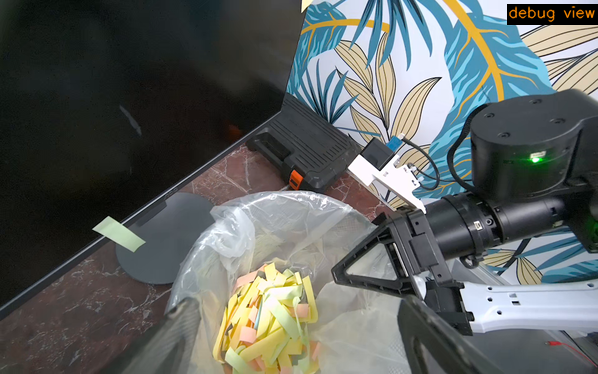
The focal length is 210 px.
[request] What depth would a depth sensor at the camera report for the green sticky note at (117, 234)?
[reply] It's roughly 10.6in from the lens.
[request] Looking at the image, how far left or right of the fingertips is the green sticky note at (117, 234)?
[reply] Roughly 9.2in to the left.
